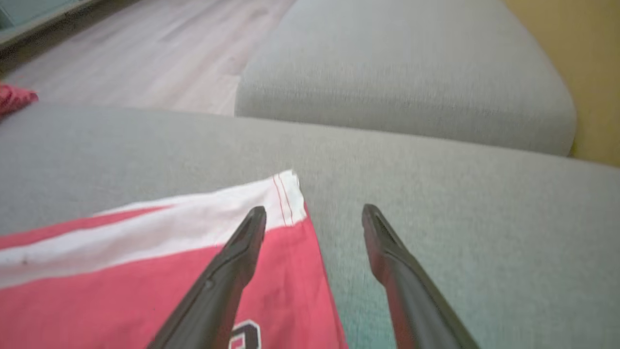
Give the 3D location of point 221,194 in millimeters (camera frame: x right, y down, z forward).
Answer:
(-68, 0, 181)

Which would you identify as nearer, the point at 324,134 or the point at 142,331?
the point at 142,331

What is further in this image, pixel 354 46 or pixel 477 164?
pixel 354 46

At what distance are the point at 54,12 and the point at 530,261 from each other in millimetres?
2471

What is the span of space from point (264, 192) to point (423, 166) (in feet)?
0.47

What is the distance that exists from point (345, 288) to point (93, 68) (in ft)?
5.71

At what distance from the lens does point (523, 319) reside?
5.15 inches

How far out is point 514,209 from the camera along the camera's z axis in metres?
0.18

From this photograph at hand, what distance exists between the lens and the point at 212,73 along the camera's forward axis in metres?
1.10

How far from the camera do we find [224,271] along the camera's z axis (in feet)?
0.24

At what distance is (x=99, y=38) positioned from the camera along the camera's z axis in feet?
4.84

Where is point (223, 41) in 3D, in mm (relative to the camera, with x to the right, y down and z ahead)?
(-487, -847, 1309)

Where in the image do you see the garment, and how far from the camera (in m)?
[120,281], 0.134 m

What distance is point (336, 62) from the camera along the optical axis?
0.38 m

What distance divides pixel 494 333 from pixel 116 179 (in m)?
0.30

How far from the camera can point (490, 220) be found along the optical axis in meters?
0.17

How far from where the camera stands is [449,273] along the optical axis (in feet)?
0.48

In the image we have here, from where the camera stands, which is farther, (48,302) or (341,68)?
(341,68)
